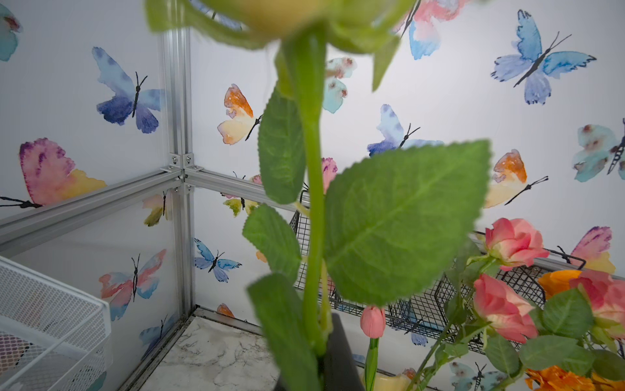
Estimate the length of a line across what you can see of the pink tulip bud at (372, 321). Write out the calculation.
Physical span ≈ 3.5 cm
Edges: (360, 319), (385, 324)
Apparent span = √((385 − 360)² + (324 − 319)²) = 25 px
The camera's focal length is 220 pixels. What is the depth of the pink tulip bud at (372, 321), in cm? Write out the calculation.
Distance = focal length × physical span / apparent span = 220 × 3.5 / 25 = 30.8 cm
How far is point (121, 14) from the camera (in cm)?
35.0
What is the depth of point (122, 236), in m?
0.442
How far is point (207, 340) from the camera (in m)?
0.563
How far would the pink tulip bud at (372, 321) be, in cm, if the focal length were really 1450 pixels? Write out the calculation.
Distance = focal length × physical span / apparent span = 1450 × 3.5 / 25 = 203.0 cm
